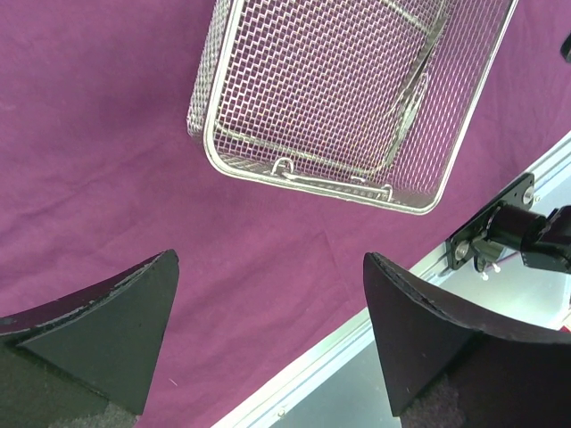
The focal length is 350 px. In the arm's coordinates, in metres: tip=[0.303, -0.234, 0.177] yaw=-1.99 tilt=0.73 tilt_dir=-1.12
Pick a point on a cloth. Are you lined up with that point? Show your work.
Cloth: pixel (108, 186)
Going straight down, the gripper lands at: (179, 179)
Gap right in the picture ≈ -0.053 m
Gap up in the picture ≈ 0.001 m
Picture right, in the arm's axes = (cos(yaw), sin(yaw)) = (cos(-1.99), sin(-1.99)) = (-0.407, -0.913)
Picture up, in the arm's axes = (-sin(yaw), cos(yaw)) = (0.913, -0.407)
Move = gap right × picture right + gap up × picture up = -0.053 × (-0.407, -0.913) + 0.001 × (0.913, -0.407) = (0.022, 0.048) m
Goal = tip + move = (0.303, -0.234) + (0.022, 0.048) = (0.325, -0.186) m
Length of the move = √(0.022² + 0.048²) = 0.053 m
Lined up (within 0.02 m)? 0.053 ≥ 0.02, so no
